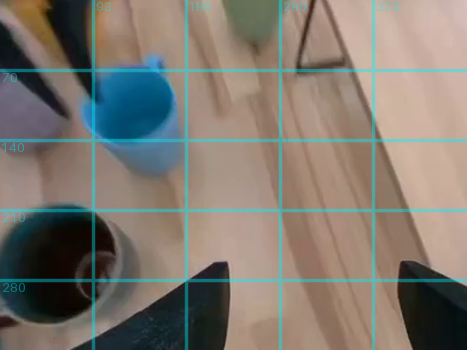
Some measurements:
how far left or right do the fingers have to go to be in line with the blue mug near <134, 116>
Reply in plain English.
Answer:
The side offset from the fingertips to the blue mug near <134, 116> works out to 17.2 cm to the left.
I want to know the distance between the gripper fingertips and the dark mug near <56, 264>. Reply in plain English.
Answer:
The Euclidean distance from the gripper fingertips to the dark mug near <56, 264> is 35.0 cm.
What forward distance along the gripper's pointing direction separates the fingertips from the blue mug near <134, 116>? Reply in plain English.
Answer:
The blue mug near <134, 116> lies ahead of the gripper tips, along the gripper axis, by 33.6 cm.
